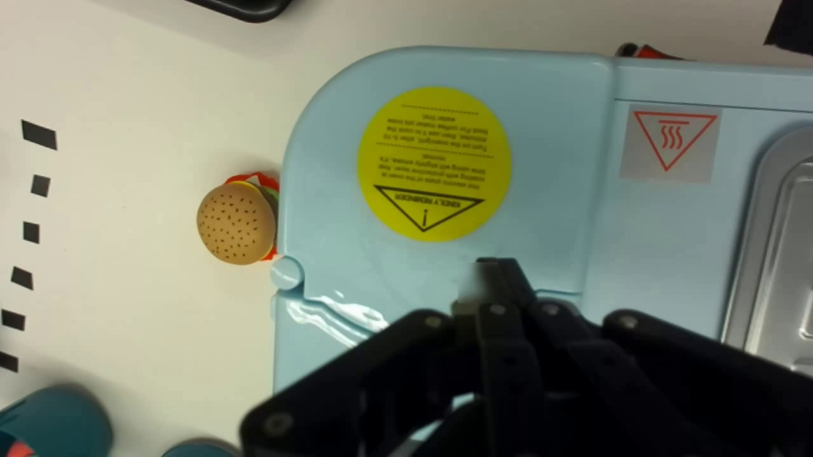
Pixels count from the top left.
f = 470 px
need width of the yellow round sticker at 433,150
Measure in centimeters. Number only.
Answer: 6.5
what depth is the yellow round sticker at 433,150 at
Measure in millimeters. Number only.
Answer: 197
